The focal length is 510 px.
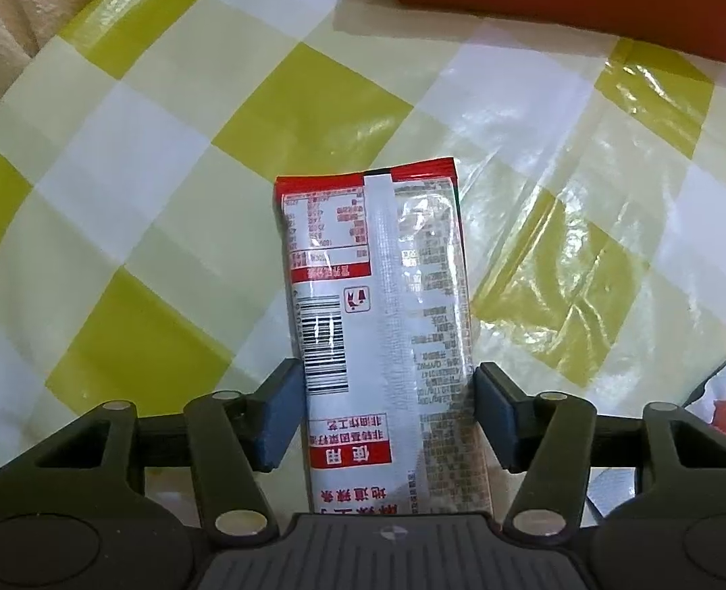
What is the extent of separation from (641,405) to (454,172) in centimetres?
11.1

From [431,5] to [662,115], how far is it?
0.114 m

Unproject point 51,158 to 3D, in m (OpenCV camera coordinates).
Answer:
(-0.128, -0.053, 0.172)

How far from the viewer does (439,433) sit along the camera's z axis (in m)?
0.157

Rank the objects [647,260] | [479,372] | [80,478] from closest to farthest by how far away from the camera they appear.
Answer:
[80,478]
[479,372]
[647,260]

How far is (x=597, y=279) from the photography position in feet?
0.559

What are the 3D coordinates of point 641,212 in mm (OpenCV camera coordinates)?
(109, -31, 175)

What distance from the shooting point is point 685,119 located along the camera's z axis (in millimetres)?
184

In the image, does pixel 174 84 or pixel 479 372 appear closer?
pixel 479 372

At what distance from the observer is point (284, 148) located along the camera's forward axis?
177 millimetres

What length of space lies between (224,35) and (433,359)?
0.501 feet

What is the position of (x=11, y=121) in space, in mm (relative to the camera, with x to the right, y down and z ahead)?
(-156, -72, 171)

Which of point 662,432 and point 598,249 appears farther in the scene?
point 598,249

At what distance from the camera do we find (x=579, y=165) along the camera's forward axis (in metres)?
0.177

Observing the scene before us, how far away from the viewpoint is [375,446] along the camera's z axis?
15.7 centimetres

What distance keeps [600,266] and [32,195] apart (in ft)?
0.733

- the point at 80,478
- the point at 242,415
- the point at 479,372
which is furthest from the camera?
the point at 479,372

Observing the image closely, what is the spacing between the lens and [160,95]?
178 mm

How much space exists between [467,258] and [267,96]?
0.097 meters

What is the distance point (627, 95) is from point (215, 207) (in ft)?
0.581

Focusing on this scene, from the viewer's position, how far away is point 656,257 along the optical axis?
0.172 m

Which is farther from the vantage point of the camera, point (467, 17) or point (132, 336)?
point (467, 17)

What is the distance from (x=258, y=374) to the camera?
165 millimetres
